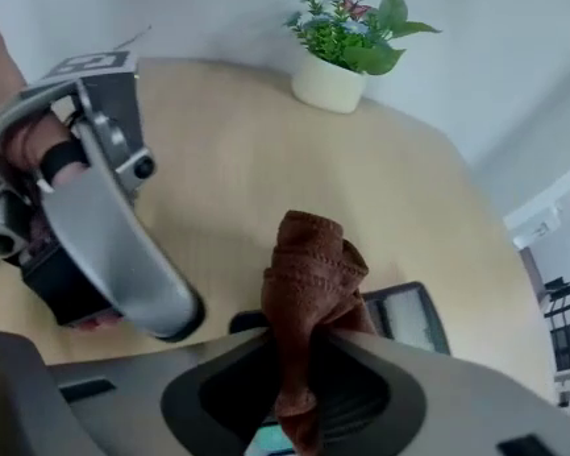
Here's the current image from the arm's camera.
[request] What is the distance between the camera and the surface at (275, 303) in cm? Reply in plain English.
[reply] It's about 9.6 centimetres away.
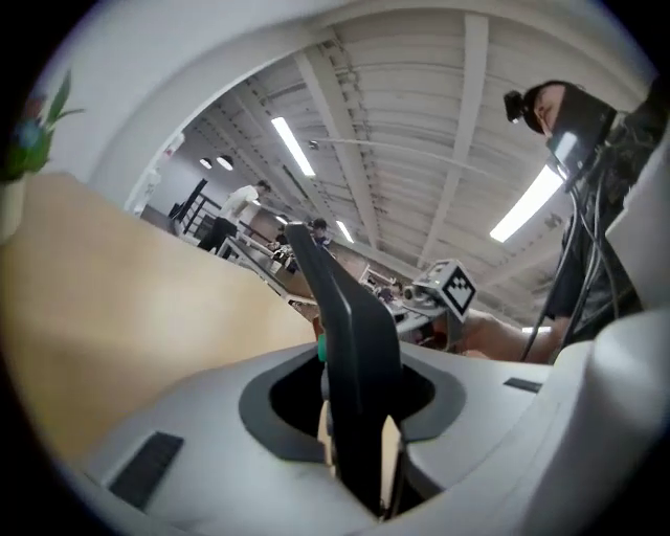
[request] What is the distance between the camera and the surface at (240, 317) in cm? Reply in plain English.
[reply] It's about 34.6 centimetres away.
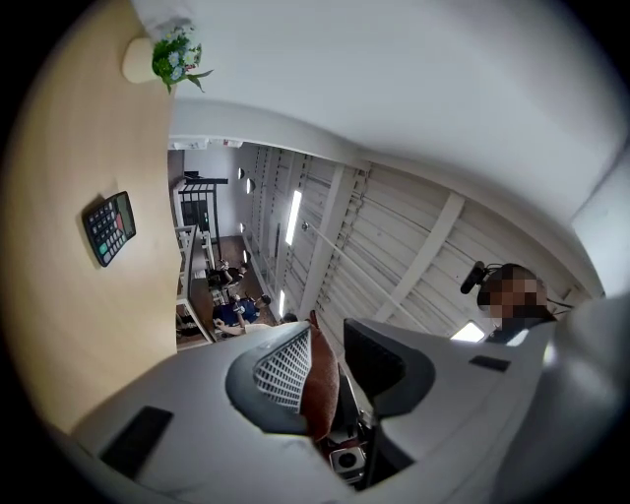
[request] What is the distance between the camera and the surface at (341, 231) in cm? Reply in plain English.
[reply] It's about 273.5 centimetres away.
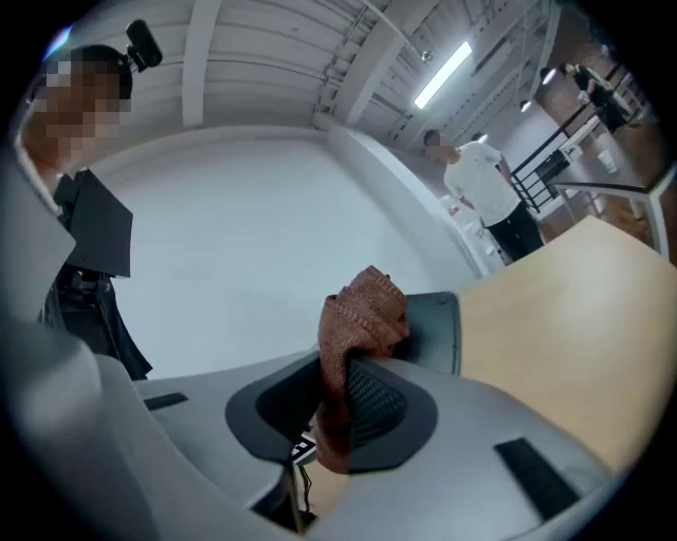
[request] What is the distance between the camera and the surface at (367, 370) in cm? Reply in plain English.
[reply] It's about 7.5 centimetres away.
